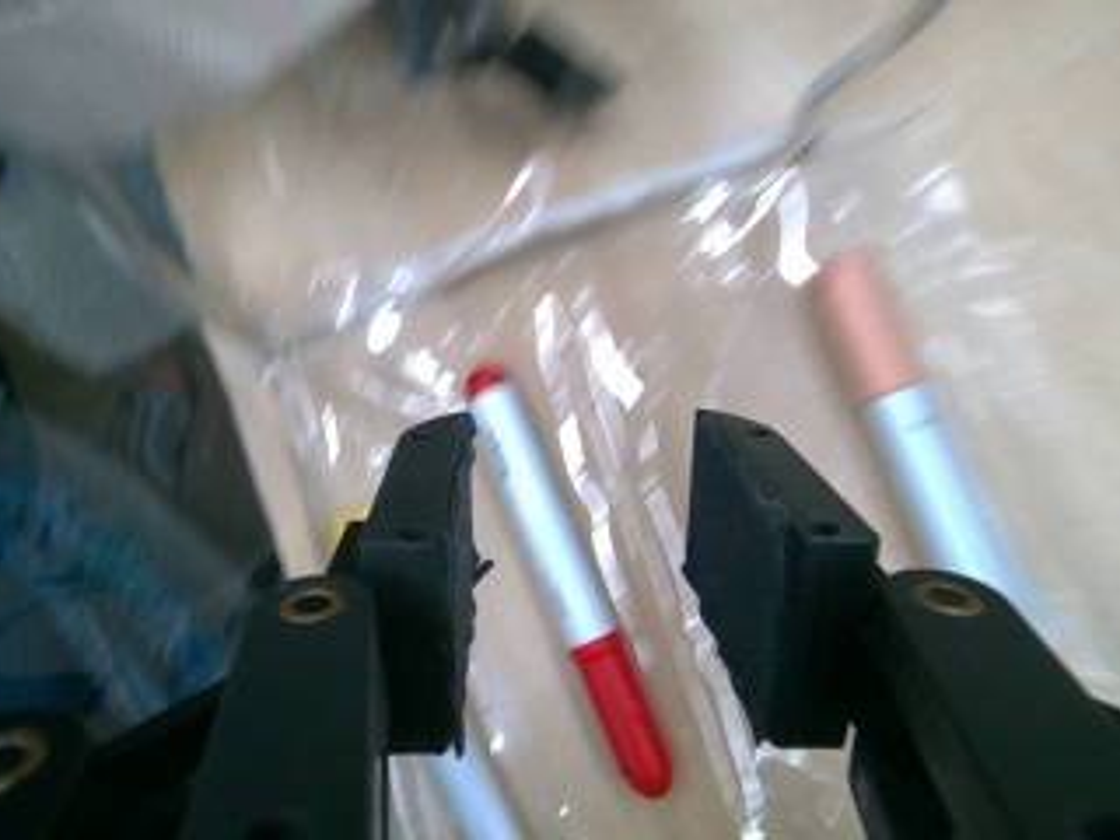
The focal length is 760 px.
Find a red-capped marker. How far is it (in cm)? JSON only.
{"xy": [596, 642], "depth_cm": 22.2}
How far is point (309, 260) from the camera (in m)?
0.266
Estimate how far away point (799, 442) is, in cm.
23.9
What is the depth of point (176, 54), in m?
0.103
